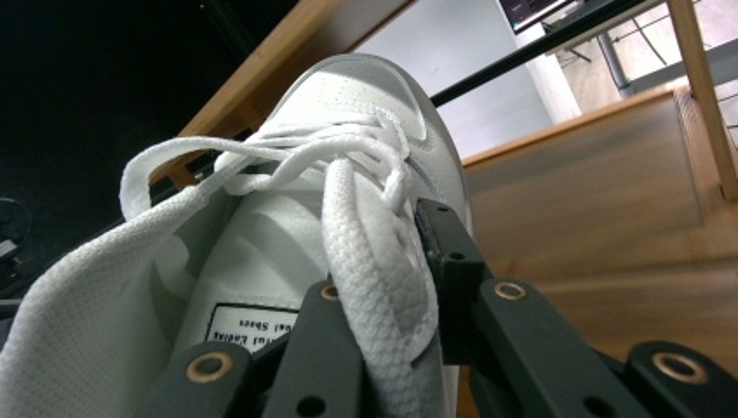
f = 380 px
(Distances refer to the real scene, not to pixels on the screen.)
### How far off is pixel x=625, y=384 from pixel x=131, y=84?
159.5 cm

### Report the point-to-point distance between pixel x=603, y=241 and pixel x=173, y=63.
160.1 cm

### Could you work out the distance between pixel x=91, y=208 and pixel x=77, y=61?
49.3 cm

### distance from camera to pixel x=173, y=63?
142.6 cm

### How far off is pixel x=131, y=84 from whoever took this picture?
131.4 cm

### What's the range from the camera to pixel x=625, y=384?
5.9 cm

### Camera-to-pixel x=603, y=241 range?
20.8 cm

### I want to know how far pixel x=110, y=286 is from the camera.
8.6 cm

